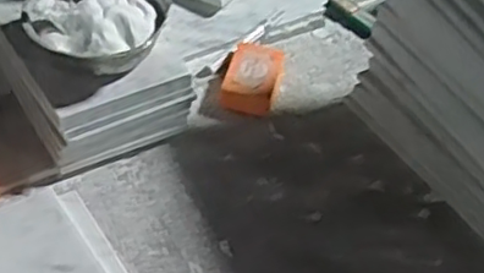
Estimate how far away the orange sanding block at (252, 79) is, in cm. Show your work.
Edges: (261, 44), (240, 114)
Physical span: about 8.5 cm
Span in the image = sqrt((261 - 240)^2 + (114 - 44)^2) = 73 px
Focal length: about 760 px
Distance = focal length * physical span / span in the image = 760 * 8.5 / 73 = 88.5 cm
